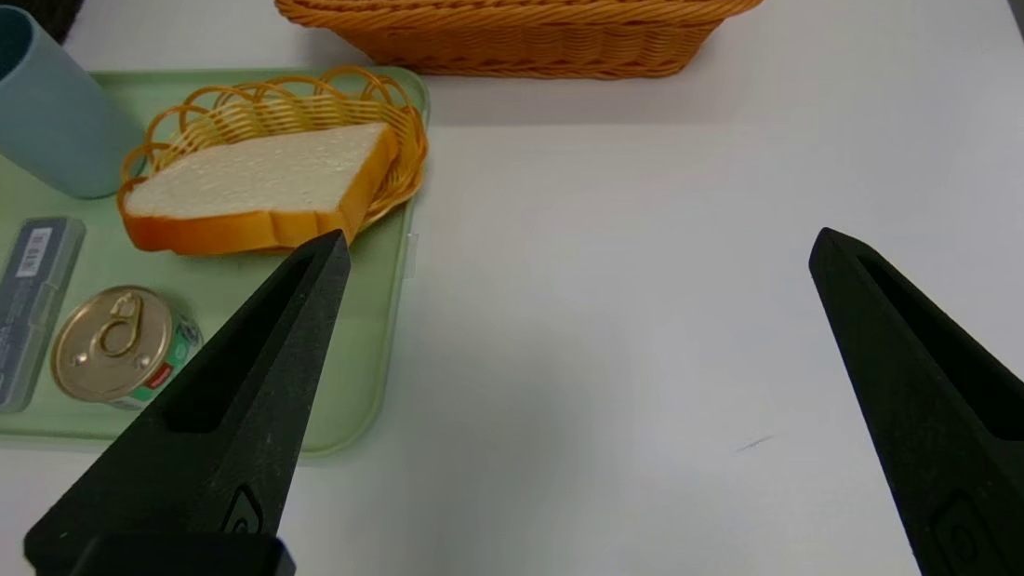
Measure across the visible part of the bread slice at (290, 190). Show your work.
Real size: about 13.3 cm
Edge pixels: (120, 211), (382, 180)
Size in pixels = sqrt((382 - 120)^2 + (211 - 180)^2) = 264 px
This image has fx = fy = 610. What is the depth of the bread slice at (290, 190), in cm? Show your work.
Distance from the camera = focal length * real size / size in pixels = 610 * 13.3 / 264 = 30.7 cm
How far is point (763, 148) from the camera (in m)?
0.384
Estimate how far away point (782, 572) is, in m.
0.280
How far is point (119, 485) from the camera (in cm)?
6.4
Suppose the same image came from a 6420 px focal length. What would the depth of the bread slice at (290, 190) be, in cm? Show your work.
Distance from the camera = focal length * real size / size in pixels = 6420 * 13.3 / 264 = 323.4 cm
